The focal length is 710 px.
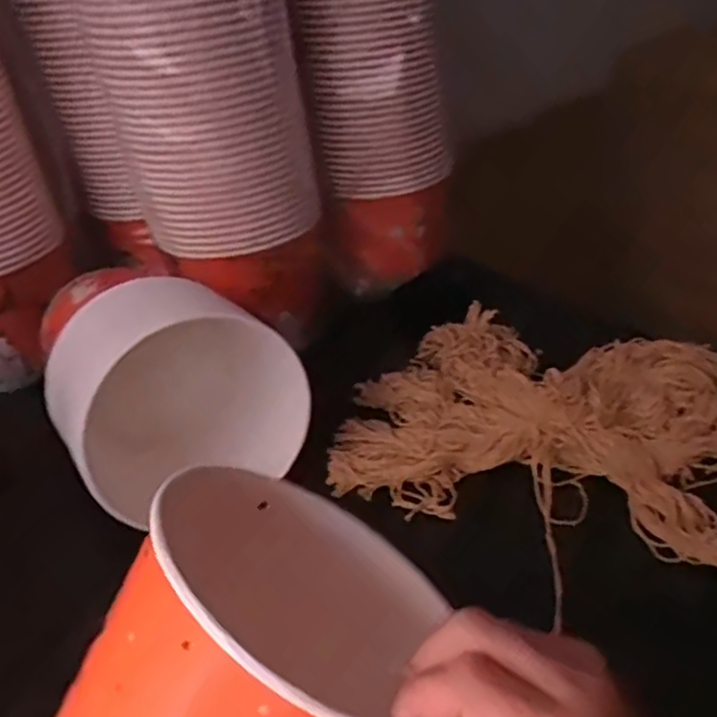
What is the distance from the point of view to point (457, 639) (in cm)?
26.0

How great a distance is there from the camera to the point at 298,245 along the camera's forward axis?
2.511 feet

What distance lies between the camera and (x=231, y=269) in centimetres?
66.5

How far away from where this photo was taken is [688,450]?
1.729 feet

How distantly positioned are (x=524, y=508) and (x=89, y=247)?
53.7cm

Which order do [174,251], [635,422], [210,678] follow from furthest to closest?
1. [174,251]
2. [635,422]
3. [210,678]

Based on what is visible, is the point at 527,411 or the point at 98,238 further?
the point at 98,238

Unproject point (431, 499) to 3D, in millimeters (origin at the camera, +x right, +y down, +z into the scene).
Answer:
(55, 106, 535)

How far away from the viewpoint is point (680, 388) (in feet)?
1.843

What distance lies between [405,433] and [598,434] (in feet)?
0.500

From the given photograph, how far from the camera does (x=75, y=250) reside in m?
0.758

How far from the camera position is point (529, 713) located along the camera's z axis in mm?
233

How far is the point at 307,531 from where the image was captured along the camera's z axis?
37.7 centimetres

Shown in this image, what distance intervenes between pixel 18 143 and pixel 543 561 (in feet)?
1.921

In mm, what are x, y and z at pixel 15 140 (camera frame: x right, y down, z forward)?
(-316, -202, 671)

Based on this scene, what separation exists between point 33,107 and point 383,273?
1.236ft

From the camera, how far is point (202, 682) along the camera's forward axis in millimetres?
250

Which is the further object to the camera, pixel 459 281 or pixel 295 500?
pixel 459 281

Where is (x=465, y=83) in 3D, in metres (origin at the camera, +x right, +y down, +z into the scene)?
(0.103, -0.262, 0.663)

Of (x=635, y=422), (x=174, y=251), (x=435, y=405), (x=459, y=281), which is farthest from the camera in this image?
(x=459, y=281)

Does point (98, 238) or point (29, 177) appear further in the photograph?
point (98, 238)

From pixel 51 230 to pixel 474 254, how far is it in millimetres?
431

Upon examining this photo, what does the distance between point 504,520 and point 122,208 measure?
20.38 inches
